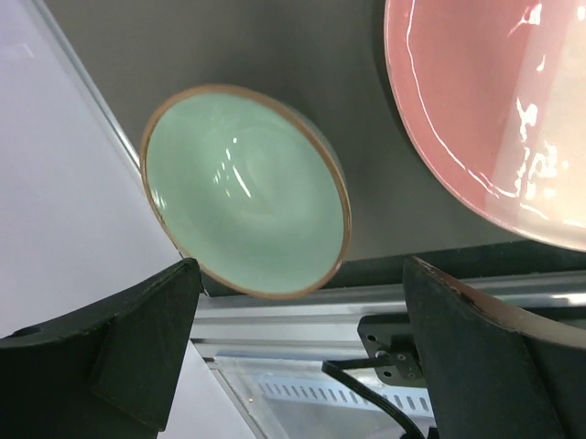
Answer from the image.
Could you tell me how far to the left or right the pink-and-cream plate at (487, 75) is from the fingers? Maybe 8.2 centimeters right.
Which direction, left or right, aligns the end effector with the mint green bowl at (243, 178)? Confirmed: left.
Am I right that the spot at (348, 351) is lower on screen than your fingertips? Yes.
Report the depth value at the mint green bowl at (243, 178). I'd estimate 21.6 centimeters.
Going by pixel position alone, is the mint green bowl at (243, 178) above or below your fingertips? The mint green bowl at (243, 178) appears above the fingertips in the picture.
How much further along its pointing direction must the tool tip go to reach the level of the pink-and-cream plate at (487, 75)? 6.9 centimeters.
